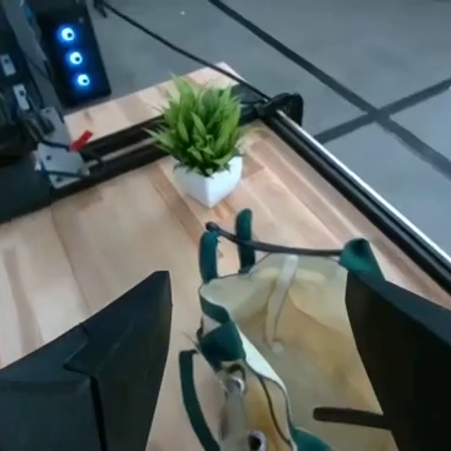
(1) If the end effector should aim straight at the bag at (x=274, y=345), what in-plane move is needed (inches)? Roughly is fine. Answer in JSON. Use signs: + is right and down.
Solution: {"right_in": 1, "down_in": 8}
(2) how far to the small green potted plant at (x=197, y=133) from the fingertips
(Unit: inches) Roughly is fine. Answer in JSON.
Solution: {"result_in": 14}
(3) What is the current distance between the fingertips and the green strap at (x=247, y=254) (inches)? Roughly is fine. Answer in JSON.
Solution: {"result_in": 8}
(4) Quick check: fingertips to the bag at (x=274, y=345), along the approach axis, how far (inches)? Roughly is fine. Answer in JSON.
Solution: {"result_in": 9}
